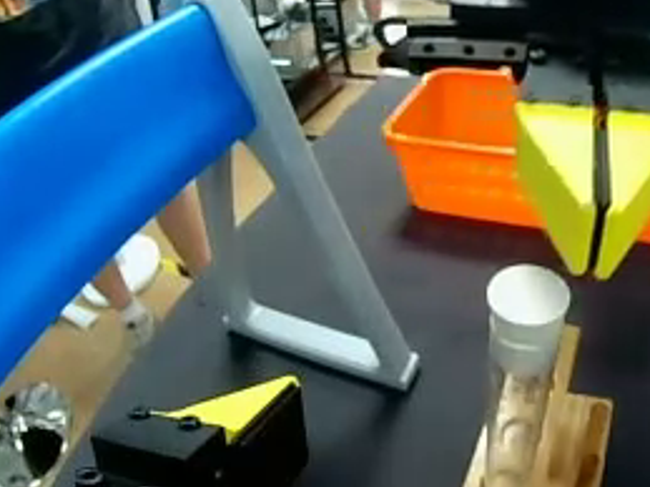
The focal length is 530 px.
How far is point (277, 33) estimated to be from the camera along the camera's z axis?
2.498 metres

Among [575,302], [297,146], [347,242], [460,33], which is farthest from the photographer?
[575,302]

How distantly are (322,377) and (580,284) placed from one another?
0.717 feet

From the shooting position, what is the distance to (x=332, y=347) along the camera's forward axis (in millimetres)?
392

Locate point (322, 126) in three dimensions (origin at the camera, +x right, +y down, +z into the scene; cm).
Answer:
(-2.1, -51.6, 236.3)

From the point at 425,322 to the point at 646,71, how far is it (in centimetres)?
28.8

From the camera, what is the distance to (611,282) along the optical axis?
38.8 centimetres

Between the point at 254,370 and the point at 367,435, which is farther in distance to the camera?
the point at 254,370

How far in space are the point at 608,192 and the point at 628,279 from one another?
334 millimetres

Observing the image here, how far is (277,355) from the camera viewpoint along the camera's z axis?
41.7 cm

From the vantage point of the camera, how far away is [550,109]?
136mm

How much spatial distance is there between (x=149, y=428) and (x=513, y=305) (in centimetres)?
9.1

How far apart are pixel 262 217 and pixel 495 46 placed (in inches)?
15.96

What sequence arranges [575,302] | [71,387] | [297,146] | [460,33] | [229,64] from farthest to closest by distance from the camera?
[71,387], [575,302], [297,146], [229,64], [460,33]

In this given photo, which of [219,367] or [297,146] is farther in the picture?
[219,367]

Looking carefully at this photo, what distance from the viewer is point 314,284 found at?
46.7 centimetres

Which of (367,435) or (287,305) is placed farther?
(287,305)

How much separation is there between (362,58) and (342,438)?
2717 mm

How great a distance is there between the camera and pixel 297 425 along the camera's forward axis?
10.8 centimetres

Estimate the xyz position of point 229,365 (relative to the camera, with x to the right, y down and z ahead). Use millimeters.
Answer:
(-80, 97, 419)

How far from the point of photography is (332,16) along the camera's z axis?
2612 millimetres

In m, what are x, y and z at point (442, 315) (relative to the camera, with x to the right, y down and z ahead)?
(0.091, 0.057, 0.410)

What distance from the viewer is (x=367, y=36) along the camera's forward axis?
2.879 m
